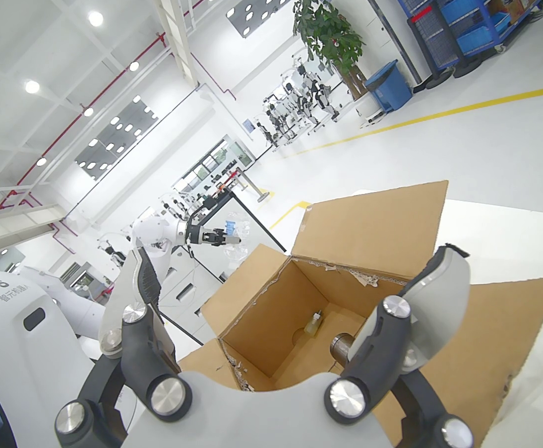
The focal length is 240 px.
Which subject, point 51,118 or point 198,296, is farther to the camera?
point 51,118

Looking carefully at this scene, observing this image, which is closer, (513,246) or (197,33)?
(513,246)

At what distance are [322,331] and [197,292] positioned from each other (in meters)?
0.761

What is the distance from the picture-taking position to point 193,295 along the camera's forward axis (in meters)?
1.127

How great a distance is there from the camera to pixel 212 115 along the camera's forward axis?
225.04 inches

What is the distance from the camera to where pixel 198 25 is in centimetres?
532.0

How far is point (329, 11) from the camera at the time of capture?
261.2 cm

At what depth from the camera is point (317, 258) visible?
44.2cm

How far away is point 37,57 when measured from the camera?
3429 mm

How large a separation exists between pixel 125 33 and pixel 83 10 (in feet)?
3.369

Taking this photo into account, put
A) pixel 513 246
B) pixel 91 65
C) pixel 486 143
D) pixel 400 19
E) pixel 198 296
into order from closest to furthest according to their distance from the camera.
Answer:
pixel 513 246 < pixel 198 296 < pixel 486 143 < pixel 400 19 < pixel 91 65

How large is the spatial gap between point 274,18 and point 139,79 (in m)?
3.508

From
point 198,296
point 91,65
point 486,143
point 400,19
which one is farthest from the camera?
point 91,65

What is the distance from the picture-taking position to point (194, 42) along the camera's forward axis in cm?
544.4

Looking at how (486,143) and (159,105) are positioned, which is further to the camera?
(159,105)

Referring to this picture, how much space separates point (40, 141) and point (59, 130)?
0.446 metres

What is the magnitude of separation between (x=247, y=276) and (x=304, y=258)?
0.160 meters

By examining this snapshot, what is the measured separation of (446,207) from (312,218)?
0.305 m

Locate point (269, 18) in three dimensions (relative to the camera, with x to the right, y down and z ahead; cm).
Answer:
(-4.3, -490.2, 553.3)

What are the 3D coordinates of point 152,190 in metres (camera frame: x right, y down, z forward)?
(-2.784, -0.733, 5.642)

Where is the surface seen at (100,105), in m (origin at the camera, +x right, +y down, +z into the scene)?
(-3.838, -2.634, 5.198)

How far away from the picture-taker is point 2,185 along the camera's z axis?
4736mm

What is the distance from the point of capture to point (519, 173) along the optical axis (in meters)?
1.236
